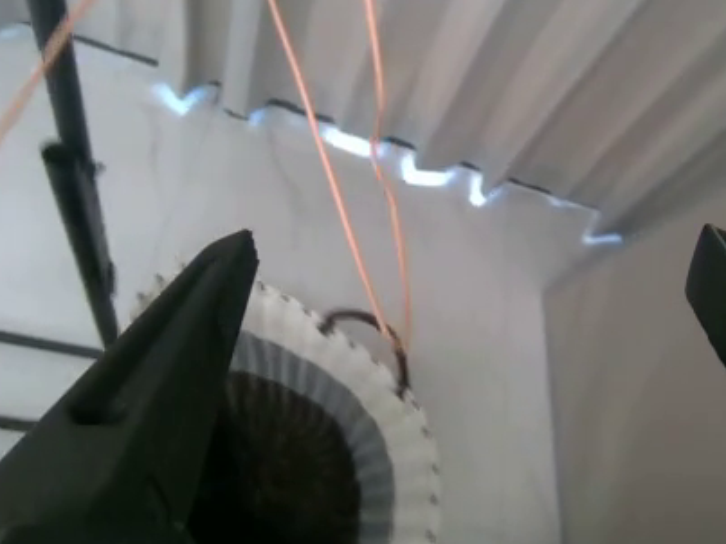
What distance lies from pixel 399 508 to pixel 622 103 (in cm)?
103.7

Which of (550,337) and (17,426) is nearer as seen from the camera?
(17,426)

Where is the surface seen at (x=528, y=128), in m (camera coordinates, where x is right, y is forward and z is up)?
(0.406, 1.379, 0.351)

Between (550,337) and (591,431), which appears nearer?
(591,431)

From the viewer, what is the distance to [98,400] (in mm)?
138

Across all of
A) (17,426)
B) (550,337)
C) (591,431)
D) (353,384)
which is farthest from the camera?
(550,337)

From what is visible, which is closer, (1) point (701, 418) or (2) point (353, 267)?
(1) point (701, 418)

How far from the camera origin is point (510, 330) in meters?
1.44

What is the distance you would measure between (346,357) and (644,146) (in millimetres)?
1053

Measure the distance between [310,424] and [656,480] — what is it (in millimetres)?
665

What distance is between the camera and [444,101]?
1349mm

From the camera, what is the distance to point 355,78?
1374mm

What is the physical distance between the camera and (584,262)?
1.58m

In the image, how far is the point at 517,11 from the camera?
3.688ft

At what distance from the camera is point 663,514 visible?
3.335ft

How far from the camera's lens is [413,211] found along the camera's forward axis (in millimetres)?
1509

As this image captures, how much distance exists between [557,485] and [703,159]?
2.870ft

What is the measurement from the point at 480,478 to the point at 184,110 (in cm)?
110.7

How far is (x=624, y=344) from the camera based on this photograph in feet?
4.02

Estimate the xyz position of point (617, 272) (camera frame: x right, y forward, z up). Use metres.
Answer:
(0.597, 1.306, -0.003)

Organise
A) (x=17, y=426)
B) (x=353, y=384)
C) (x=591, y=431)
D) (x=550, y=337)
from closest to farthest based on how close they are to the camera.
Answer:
(x=353, y=384) < (x=17, y=426) < (x=591, y=431) < (x=550, y=337)

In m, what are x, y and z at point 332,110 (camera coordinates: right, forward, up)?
(-0.076, 1.498, 0.414)

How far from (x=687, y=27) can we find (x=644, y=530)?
1.00 m
